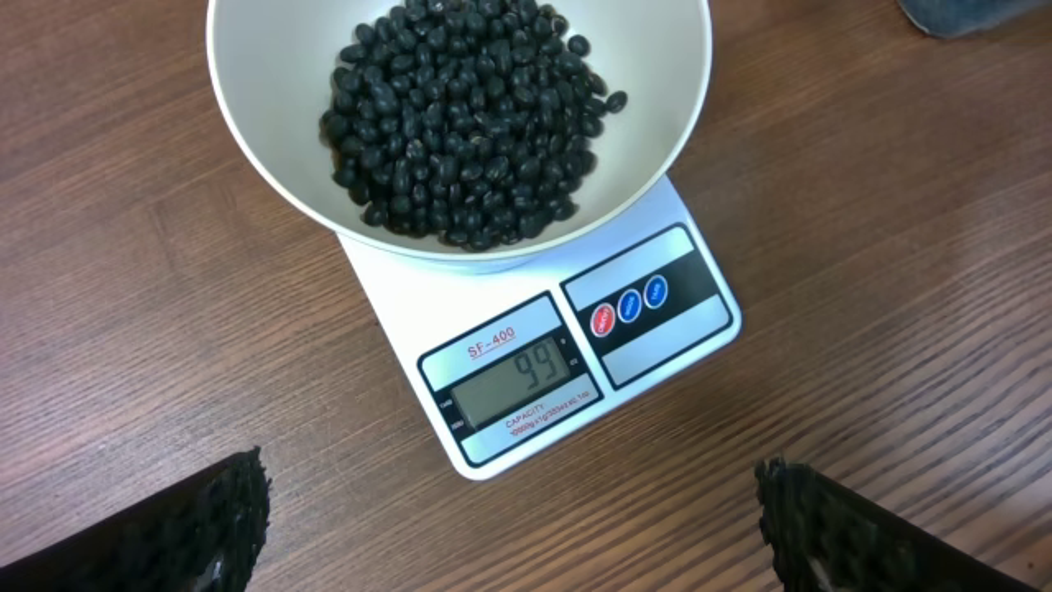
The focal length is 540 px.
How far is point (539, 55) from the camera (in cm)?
23.6
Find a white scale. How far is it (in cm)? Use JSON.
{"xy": [531, 344], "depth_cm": 24.3}
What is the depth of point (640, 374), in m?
0.25
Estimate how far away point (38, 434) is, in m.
0.24
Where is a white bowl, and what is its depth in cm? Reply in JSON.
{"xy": [280, 40], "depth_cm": 20.6}
